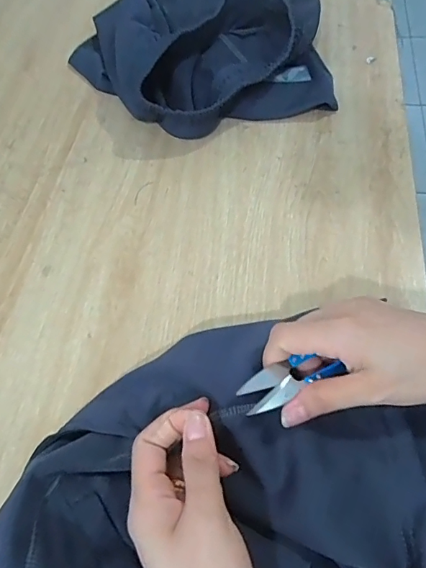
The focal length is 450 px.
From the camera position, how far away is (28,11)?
0.630 meters

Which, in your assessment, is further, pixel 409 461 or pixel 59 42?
pixel 59 42

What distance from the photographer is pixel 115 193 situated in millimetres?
453

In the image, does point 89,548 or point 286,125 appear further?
point 286,125

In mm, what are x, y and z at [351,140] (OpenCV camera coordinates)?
(145, -151, 448)

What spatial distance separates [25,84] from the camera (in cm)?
54.6

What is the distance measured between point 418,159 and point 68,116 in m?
1.241

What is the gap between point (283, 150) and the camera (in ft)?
1.480

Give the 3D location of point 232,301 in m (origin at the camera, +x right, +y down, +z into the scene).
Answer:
(0.017, 0.014, 0.382)

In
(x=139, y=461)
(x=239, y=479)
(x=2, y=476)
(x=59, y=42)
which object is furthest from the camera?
(x=59, y=42)

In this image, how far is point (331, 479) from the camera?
0.930 ft

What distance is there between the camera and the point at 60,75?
545 millimetres

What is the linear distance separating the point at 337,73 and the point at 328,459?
412 millimetres

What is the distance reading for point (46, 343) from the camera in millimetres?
391

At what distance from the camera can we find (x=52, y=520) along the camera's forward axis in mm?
290

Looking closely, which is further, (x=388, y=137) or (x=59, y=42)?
(x=59, y=42)

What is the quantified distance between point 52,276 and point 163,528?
25.6 centimetres

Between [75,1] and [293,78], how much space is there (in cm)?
37.6

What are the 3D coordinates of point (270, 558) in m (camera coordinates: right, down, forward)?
(0.035, 0.164, 0.284)

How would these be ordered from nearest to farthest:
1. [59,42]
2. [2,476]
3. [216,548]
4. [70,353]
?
1. [216,548]
2. [2,476]
3. [70,353]
4. [59,42]

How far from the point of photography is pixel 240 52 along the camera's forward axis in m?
0.475

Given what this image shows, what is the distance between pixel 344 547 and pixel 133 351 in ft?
0.662

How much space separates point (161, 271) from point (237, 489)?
0.622 ft
